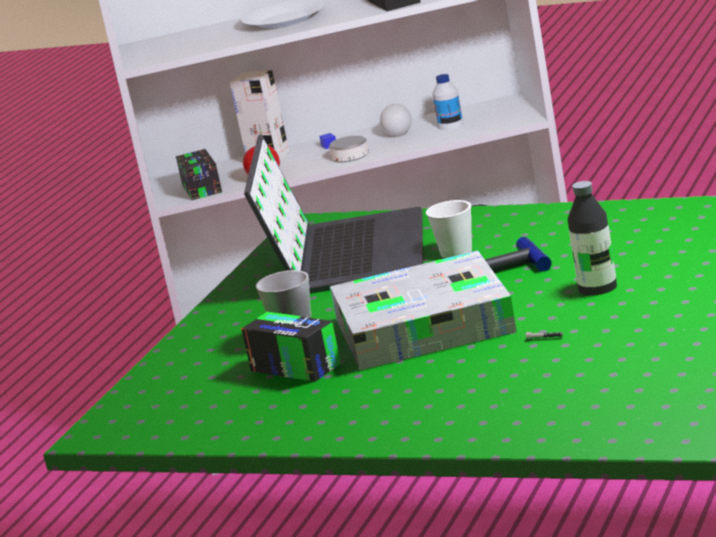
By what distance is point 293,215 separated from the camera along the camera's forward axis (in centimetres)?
353.7

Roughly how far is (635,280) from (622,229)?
0.23 metres

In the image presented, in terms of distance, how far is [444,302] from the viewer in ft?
9.96

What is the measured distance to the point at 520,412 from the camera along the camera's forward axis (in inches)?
109.26

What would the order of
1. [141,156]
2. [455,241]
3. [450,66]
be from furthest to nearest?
[450,66]
[141,156]
[455,241]

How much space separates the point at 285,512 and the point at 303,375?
1286 mm

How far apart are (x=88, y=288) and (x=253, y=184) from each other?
252.0 centimetres

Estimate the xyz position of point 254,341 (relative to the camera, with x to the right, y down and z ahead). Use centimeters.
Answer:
(-16.0, 11.3, 305.2)

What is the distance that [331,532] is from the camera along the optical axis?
4124 mm

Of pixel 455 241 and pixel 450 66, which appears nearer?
pixel 455 241

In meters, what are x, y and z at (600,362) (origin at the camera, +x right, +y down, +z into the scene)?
(0.354, 0.137, 2.880)

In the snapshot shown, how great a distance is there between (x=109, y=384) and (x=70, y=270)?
950 millimetres

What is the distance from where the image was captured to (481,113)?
4.47 meters

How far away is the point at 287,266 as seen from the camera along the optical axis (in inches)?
131.08

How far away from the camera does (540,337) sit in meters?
2.99

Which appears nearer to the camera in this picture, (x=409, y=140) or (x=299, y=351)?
(x=299, y=351)

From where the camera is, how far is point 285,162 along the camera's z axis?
4398 millimetres
